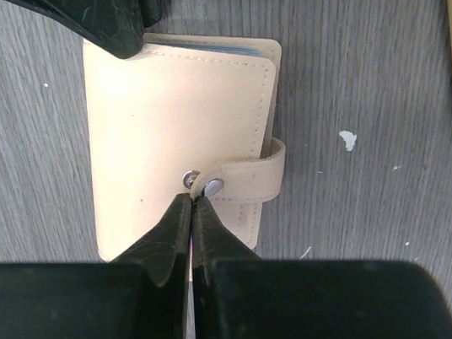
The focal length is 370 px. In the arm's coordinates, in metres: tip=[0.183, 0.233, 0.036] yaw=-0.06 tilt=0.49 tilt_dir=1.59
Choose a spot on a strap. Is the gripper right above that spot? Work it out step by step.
Strap: at (252, 177)
Spot straight below the gripper: (192, 175)
Offset right in the image: about 0.024 m
Offset up in the image: about 0.012 m
Image right, in the arm's axes = (cos(yaw), sin(yaw)) = (cos(-0.06), sin(-0.06)) = (0.998, -0.060)
Image up, in the arm's axes = (-sin(yaw), cos(yaw)) = (0.060, 0.998)
Move = offset right * image right + offset up * image up = 0.024 * (0.998, -0.060) + 0.012 * (0.060, 0.998) = (0.025, 0.011) m
Target = tip + move = (0.183, 0.233) + (0.025, 0.011) = (0.208, 0.244) m
Length of the move = sqrt(0.025^2 + 0.011^2) = 0.027 m
Lined up (within 0.02 m)? 0.027 >= 0.02, so no
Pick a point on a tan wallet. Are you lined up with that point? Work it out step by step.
Tan wallet: at (182, 99)
Spot straight below the gripper: (192, 175)
Offset right in the image: about -0.003 m
Offset up in the image: about 0.042 m
Image right, in the arm's axes = (cos(yaw), sin(yaw)) = (cos(-0.06), sin(-0.06)) = (0.998, -0.060)
Image up, in the arm's axes = (-sin(yaw), cos(yaw)) = (0.060, 0.998)
Move = offset right * image right + offset up * image up = -0.003 * (0.998, -0.060) + 0.042 * (0.060, 0.998) = (0.000, 0.042) m
Target = tip + move = (0.183, 0.233) + (0.000, 0.042) = (0.183, 0.275) m
Length of the move = sqrt(0.000^2 + 0.042^2) = 0.042 m
Lined up (within 0.02 m)? 0.042 >= 0.02, so no
